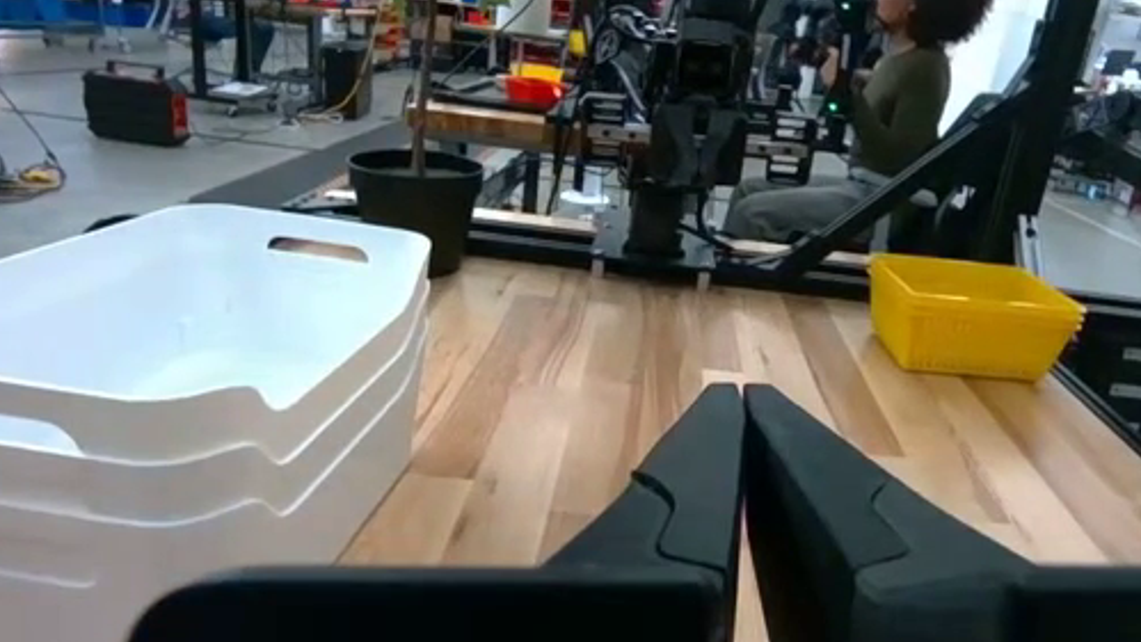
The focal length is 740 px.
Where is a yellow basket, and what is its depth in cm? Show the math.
Position in the image: (970, 318)
Edge pixels: (872, 309), (1077, 329)
Size in pixels = √((1077 − 872)² + (329 − 309)²) = 206 px
Actual size ≈ 17.2 cm
Distance = focal length × actual size / size in pixels = 740 × 17.2 / 206 = 61.8 cm
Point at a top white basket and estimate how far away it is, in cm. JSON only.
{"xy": [179, 330], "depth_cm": 45.3}
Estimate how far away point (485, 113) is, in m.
1.827
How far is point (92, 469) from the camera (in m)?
0.234
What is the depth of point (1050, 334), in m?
0.629
